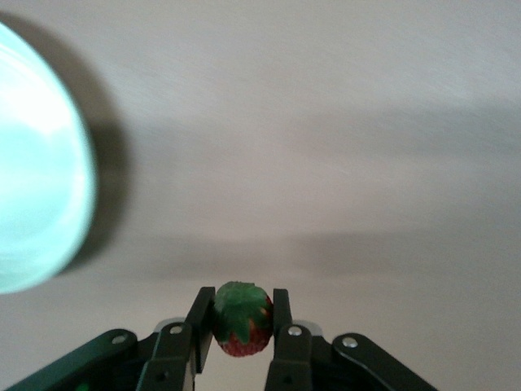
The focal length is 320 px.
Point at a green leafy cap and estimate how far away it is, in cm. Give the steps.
Pixel: (242, 318)
Edges: (242, 283), (242, 343)
Apparent size = 343 - 283 = 60 px
True size: about 2.6 cm
Distance = focal length * true size / apparent size = 320 * 2.6 / 60 = 13.9 cm
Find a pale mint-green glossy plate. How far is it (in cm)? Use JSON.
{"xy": [37, 212], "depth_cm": 23.5}
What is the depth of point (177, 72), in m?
0.207
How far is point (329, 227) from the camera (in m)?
0.227
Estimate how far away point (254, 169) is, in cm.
22.0
